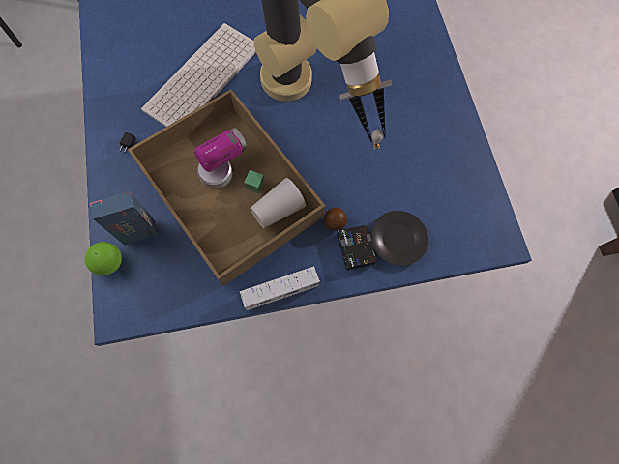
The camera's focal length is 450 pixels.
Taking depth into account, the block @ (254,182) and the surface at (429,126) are 1.7 ft apart.
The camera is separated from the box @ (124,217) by 3.1 ft.
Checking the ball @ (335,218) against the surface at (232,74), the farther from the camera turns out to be the surface at (232,74).
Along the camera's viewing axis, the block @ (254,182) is 3.6 ft out.
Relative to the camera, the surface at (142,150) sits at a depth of 3.7 ft.
